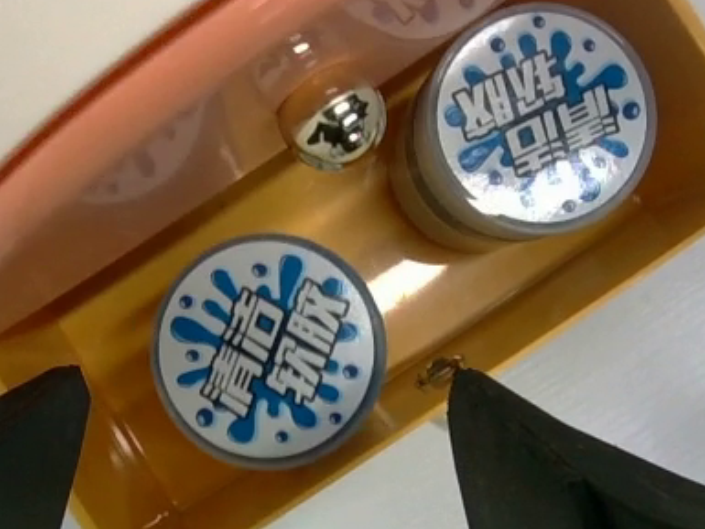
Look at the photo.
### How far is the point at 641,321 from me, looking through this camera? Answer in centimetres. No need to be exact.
Approximately 38 cm.

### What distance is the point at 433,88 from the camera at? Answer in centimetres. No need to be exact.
Approximately 20 cm.

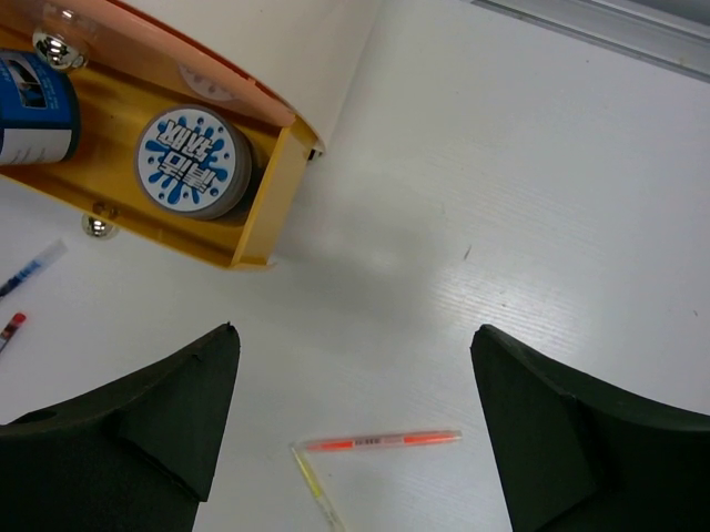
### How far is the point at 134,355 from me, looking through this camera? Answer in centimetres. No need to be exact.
Approximately 43 cm.

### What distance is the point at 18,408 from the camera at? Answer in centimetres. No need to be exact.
Approximately 44 cm.

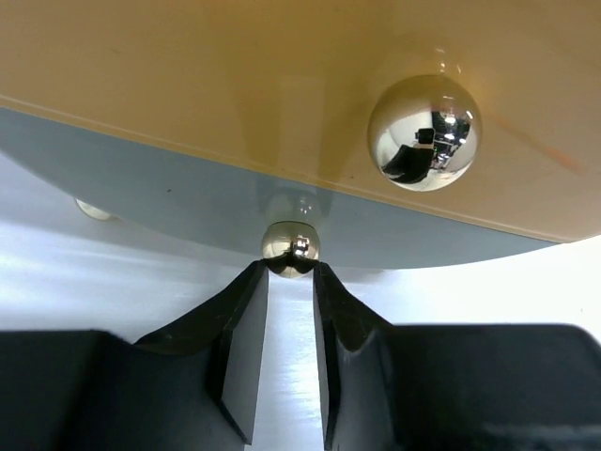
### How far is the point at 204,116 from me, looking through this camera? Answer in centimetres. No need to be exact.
Approximately 8 cm.

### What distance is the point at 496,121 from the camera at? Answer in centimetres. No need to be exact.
Approximately 8 cm.

